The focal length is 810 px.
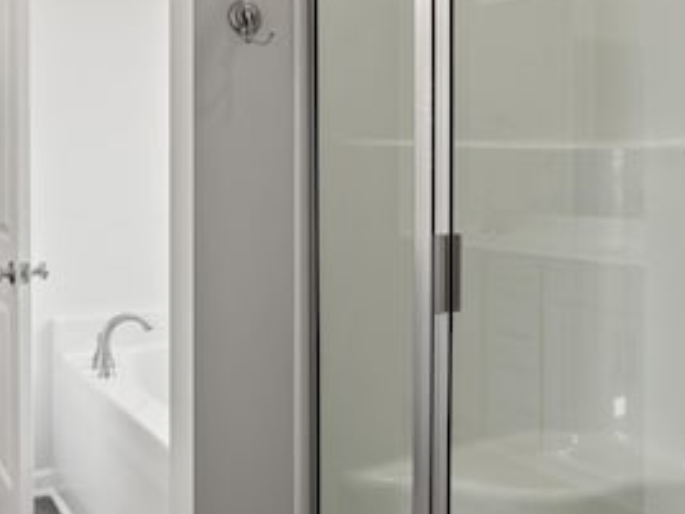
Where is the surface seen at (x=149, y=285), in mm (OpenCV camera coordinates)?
(-790, 105, 3291)

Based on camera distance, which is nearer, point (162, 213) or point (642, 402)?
point (642, 402)

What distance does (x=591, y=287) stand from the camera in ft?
3.53

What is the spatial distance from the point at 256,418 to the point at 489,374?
21.2 inches

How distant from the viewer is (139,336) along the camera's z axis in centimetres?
317

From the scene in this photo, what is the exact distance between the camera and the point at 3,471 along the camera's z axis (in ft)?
8.15

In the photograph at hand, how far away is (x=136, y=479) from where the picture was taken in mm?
2208

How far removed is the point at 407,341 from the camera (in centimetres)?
137

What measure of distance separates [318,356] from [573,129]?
72 cm

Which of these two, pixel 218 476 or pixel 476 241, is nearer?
pixel 476 241

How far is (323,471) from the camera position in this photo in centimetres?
159

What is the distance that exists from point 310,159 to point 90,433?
1515 mm

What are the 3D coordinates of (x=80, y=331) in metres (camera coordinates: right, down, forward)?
(-1.01, 0.27, 3.10)

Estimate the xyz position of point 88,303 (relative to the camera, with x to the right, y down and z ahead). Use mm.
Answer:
(-997, 171, 3157)

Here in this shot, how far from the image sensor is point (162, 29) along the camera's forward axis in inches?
126

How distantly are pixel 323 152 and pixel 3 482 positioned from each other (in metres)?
1.64

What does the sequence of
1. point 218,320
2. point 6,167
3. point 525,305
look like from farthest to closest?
point 6,167
point 218,320
point 525,305

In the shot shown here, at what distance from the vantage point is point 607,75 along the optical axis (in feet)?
3.31

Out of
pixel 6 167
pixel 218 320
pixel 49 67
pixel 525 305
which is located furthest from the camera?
pixel 49 67

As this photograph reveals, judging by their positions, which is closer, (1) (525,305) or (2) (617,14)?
(2) (617,14)

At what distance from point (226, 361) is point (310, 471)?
0.91ft

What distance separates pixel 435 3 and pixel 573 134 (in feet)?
1.10

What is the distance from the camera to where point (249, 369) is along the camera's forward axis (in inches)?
61.6
